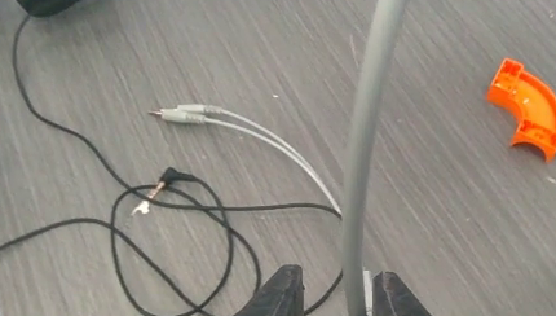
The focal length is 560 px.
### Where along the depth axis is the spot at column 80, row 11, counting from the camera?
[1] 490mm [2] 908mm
[1] 490mm

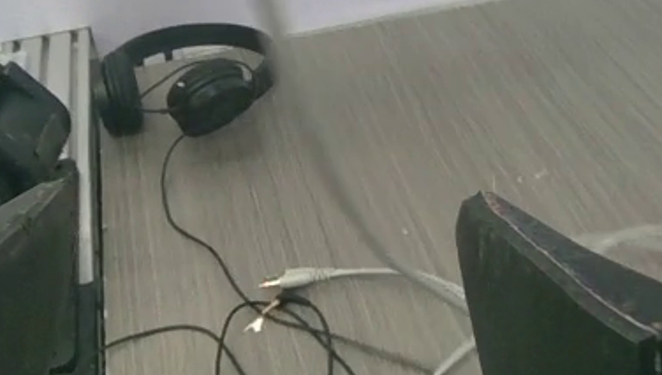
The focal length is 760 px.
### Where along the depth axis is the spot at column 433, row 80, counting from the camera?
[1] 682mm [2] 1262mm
[1] 682mm

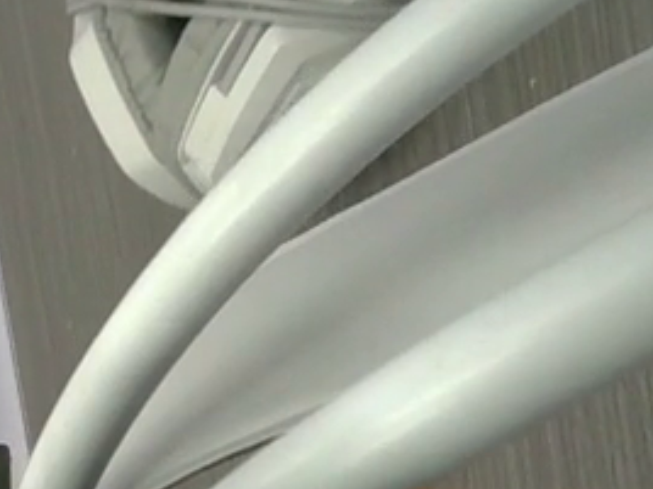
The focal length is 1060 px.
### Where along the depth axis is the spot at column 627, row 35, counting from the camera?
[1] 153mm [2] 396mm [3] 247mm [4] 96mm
[2] 396mm

